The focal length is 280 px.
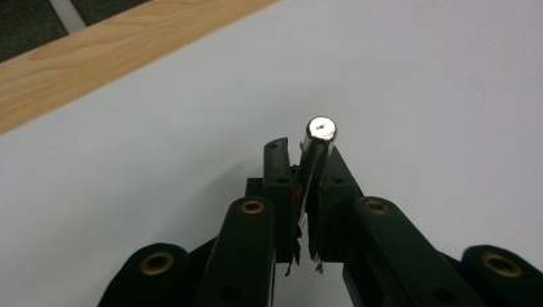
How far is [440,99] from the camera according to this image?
0.160 metres

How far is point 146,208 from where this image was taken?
0.417 feet

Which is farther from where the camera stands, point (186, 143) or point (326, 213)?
point (186, 143)

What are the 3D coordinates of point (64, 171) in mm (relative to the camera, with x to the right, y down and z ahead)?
(-100, 9, 135)

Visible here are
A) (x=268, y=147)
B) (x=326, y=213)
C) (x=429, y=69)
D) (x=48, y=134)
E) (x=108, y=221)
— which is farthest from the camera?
(x=429, y=69)

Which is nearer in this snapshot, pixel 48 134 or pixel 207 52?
pixel 48 134

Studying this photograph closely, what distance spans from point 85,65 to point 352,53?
0.179 m

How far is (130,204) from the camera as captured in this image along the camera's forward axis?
12.8 centimetres

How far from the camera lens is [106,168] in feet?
0.447

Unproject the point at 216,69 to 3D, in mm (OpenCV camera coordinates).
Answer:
(-32, -50, 168)

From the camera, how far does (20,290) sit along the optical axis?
4.35 inches

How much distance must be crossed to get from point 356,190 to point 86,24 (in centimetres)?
141.8

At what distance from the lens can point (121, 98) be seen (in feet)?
0.514

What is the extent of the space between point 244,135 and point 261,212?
8.0 centimetres

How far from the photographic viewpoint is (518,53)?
0.178 meters

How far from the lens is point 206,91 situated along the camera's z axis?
6.28 inches

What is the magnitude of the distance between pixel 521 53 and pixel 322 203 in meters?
0.192

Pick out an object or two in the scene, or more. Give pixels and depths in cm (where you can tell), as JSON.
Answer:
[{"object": "shiny pin", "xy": [319, 143]}, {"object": "white board", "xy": [417, 95], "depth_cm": 16.1}]
